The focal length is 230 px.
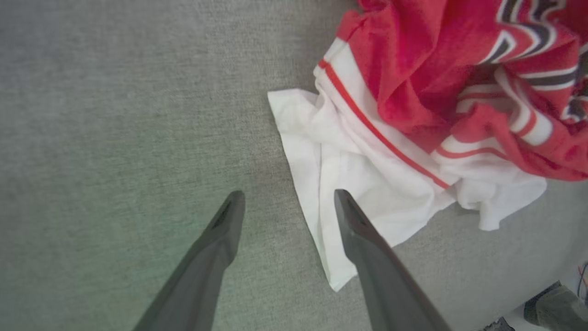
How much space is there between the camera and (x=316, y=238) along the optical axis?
0.147 meters

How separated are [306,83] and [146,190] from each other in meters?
0.111

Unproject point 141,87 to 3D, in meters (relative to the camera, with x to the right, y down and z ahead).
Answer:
(-0.082, -0.039, 0.120)

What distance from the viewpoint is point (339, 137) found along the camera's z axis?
12.5cm

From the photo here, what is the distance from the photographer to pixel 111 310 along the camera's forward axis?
0.122 m

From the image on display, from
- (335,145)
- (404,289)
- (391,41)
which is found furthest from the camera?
(335,145)

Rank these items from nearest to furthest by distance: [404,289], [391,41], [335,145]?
[404,289] < [391,41] < [335,145]

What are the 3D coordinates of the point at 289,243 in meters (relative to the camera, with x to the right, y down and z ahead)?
(-0.002, 0.054, 0.143)

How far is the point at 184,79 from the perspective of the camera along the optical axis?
0.124 m

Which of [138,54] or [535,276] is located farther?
[535,276]

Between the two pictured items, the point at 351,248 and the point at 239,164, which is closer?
the point at 351,248

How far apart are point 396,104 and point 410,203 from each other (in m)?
0.064

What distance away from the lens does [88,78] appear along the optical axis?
0.363 ft

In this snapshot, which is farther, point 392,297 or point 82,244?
point 82,244

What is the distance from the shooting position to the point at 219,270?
0.074m

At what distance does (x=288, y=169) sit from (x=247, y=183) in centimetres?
2.6

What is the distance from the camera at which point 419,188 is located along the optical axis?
5.28 inches

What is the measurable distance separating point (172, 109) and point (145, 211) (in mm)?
59

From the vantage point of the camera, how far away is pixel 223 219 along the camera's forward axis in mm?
85

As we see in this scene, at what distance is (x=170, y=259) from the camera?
0.127 meters

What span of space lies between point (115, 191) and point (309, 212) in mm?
110

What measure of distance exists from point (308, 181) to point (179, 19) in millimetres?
114

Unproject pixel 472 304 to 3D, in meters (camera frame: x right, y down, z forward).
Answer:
(0.158, 0.128, 0.190)
